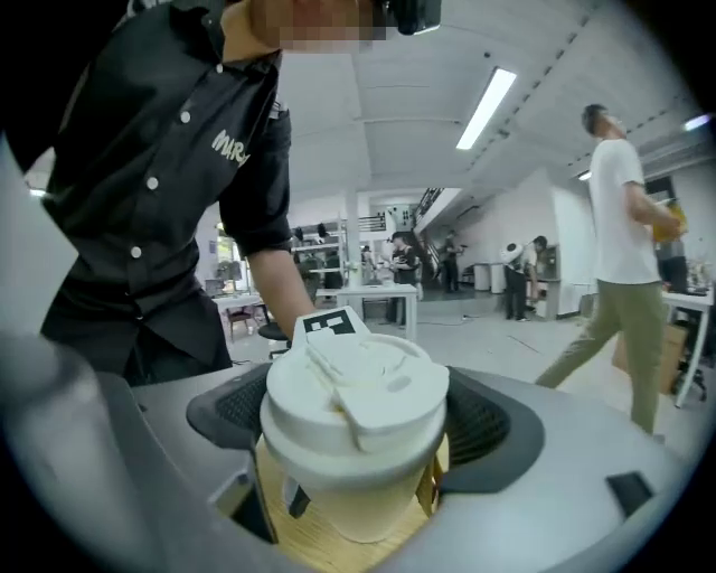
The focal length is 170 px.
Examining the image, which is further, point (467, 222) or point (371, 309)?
point (467, 222)

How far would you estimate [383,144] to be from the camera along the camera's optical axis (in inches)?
87.63

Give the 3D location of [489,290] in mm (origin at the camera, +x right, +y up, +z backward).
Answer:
(3706, -166, -3982)

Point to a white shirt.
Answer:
[625,225]

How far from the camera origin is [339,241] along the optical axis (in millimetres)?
2892

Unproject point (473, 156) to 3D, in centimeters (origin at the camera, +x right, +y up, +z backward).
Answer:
(212.3, 230.6, -224.1)

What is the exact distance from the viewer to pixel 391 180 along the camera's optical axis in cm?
316.4

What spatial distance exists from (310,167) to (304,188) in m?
0.832

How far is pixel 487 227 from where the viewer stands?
12.659ft

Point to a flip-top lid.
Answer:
(358,386)

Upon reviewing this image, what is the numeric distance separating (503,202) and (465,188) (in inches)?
45.07

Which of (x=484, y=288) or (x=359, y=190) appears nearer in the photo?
(x=359, y=190)

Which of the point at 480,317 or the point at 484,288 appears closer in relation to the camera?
the point at 480,317

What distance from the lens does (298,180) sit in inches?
124.17

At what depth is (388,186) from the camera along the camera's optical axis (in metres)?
3.228

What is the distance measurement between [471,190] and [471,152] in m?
1.571

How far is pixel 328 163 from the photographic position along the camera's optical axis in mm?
2701

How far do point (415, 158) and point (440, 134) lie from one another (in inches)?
27.40

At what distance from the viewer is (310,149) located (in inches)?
88.12
